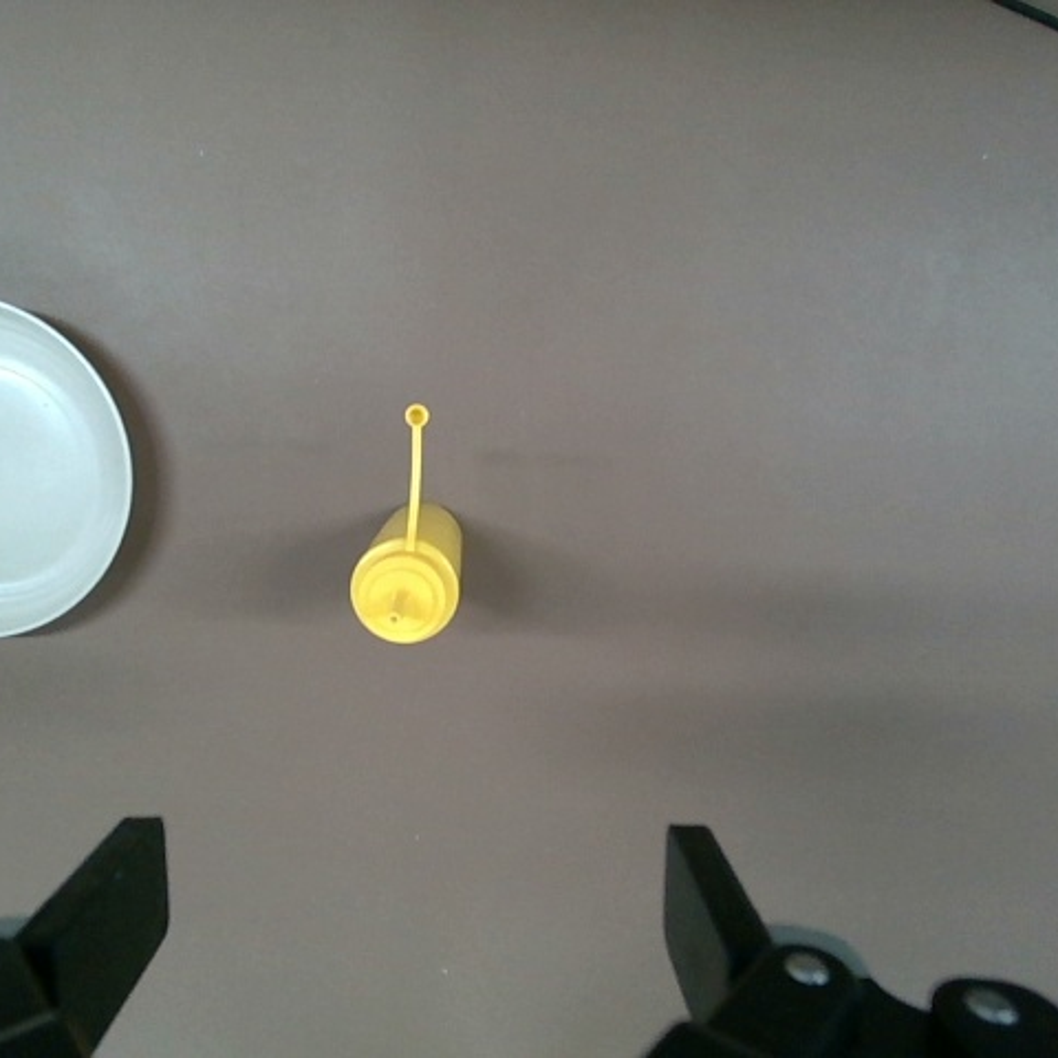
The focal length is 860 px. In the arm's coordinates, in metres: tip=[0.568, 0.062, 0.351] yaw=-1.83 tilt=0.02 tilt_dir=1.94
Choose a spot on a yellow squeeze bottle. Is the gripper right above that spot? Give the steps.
Yellow squeeze bottle: pixel (408, 571)
Going straight down, the gripper lands at: (459, 605)
Error right in the image ~ -0.021 m
Error up in the image ~ 0.017 m
Image right, in the arm's axes = (cos(yaw), sin(yaw)) = (cos(-1.83), sin(-1.83)) = (-0.256, -0.967)
Image up, in the arm's axes = (-sin(yaw), cos(yaw)) = (0.967, -0.256)
Move = error right * image right + error up * image up = -0.021 * (-0.256, -0.967) + 0.017 * (0.967, -0.256) = (0.022, 0.016) m
New position = tip + move = (0.568, 0.062) + (0.022, 0.016) = (0.590, 0.078) m
Distance to move = sqrt(0.022**2 + 0.016**2) = 0.027 m
Lined up (within 0.02 m)? 0.027 >= 0.02, so no
